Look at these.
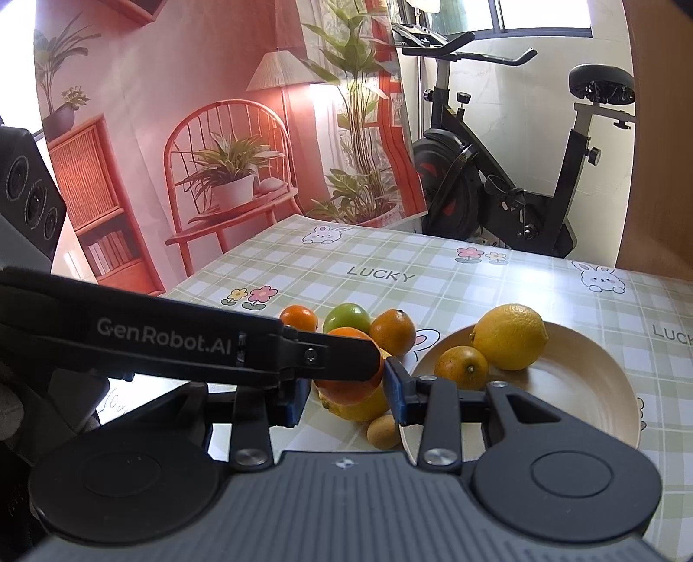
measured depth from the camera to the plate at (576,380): 21.8 cm
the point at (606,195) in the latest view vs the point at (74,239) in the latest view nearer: the point at (74,239) in the latest view
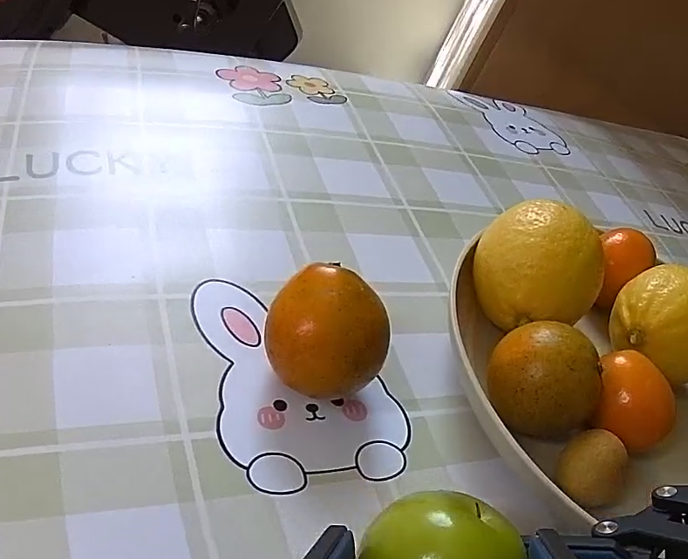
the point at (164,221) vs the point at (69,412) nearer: the point at (69,412)
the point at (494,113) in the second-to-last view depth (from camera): 113.6 cm
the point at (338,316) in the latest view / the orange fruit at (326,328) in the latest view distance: 0.5 cm
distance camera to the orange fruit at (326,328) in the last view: 20.3 cm
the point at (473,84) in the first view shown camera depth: 113.3 cm
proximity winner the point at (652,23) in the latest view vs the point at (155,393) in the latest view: the point at (155,393) in the latest view
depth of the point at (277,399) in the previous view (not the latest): 9.2 cm
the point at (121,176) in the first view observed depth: 70.1 cm
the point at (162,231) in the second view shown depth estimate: 26.3 cm
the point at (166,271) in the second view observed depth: 24.9 cm
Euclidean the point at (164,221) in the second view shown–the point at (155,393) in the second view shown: 8.9 cm
